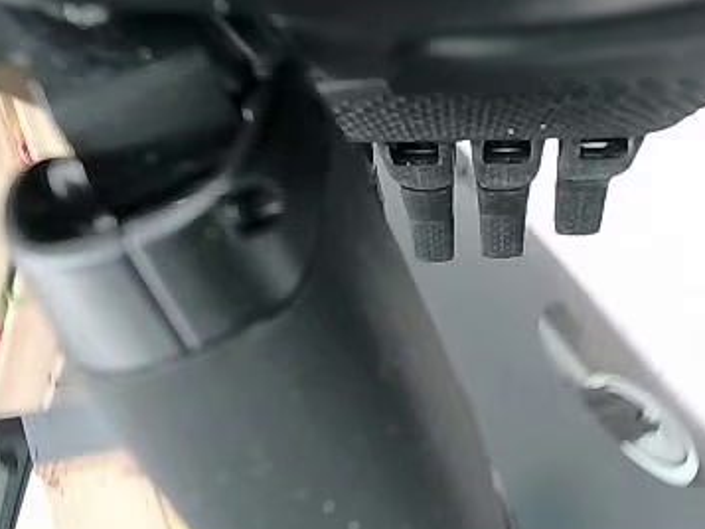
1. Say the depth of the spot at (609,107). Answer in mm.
77
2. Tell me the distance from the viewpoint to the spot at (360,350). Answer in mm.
71
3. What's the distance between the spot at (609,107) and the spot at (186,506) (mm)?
75
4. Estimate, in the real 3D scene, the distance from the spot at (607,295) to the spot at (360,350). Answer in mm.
678
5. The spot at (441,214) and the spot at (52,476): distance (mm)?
342
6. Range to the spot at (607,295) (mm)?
678
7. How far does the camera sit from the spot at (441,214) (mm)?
169
